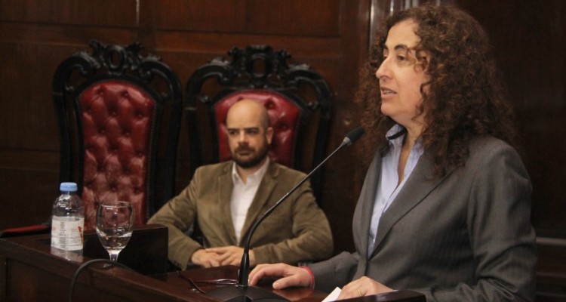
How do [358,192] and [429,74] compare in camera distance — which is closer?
[429,74]

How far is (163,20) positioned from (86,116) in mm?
663

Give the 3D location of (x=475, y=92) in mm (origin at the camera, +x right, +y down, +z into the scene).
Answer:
(514, -157, 2131)

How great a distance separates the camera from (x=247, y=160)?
3510 mm

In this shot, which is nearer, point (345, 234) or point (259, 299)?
point (259, 299)

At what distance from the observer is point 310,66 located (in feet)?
12.9

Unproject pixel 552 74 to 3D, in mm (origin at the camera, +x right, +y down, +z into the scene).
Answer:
(1149, -327, 3398)

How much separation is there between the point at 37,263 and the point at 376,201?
36.2 inches

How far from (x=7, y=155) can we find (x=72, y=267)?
9.37 ft

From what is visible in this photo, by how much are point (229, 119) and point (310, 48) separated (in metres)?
0.72

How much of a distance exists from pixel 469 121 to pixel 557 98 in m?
1.45

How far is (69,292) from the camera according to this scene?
175cm

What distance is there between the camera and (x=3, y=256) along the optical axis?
2.09 metres

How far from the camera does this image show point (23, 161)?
448cm

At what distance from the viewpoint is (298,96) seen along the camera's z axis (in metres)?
3.82

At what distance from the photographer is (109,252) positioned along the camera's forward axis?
81.7 inches

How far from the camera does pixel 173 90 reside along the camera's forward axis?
4016mm

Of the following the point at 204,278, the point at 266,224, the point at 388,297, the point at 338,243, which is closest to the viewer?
the point at 388,297

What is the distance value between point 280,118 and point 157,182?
904 millimetres

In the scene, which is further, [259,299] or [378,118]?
[378,118]

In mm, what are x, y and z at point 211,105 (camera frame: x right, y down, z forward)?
(-348, -223, 3887)

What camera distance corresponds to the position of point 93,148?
4.06m

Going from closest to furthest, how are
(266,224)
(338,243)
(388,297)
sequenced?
1. (388,297)
2. (266,224)
3. (338,243)
